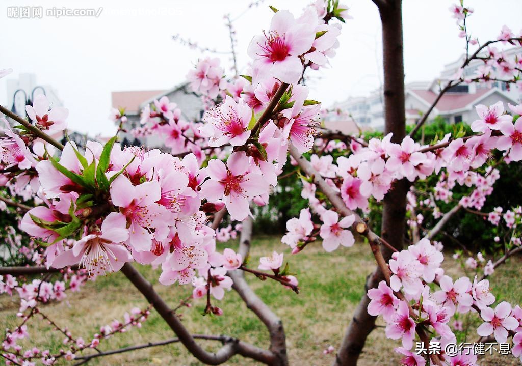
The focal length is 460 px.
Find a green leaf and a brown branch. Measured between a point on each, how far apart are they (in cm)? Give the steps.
Green leaf: pixel (104, 165), depth: about 31.2 cm
Brown branch: pixel (432, 107), depth: about 71.4 cm
Offset across the image: about 39.0 cm
Depth offset = 71.4 - 31.2 = 40.2 cm
Straight-line distance = sqrt(offset across the image^2 + depth offset^2) = sqrt(39.0^2 + 40.2^2) = 56.0 cm
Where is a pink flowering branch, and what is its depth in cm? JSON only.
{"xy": [271, 277], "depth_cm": 51.0}
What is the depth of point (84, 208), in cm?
31.1
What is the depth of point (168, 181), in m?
0.33
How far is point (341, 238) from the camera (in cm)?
52.3
